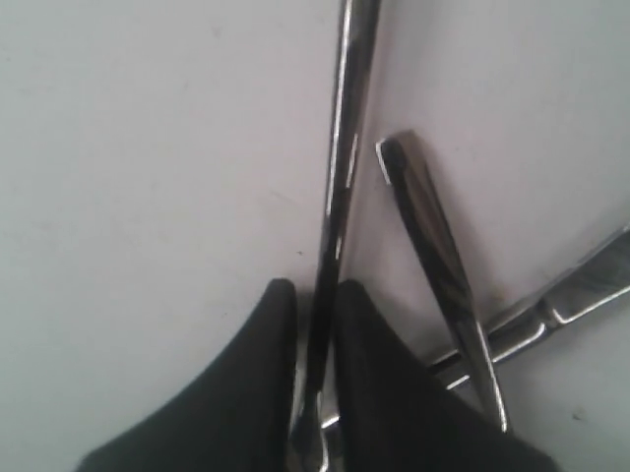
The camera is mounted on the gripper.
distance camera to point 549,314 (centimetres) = 11.9
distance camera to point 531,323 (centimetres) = 11.9
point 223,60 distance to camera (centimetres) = 11.2
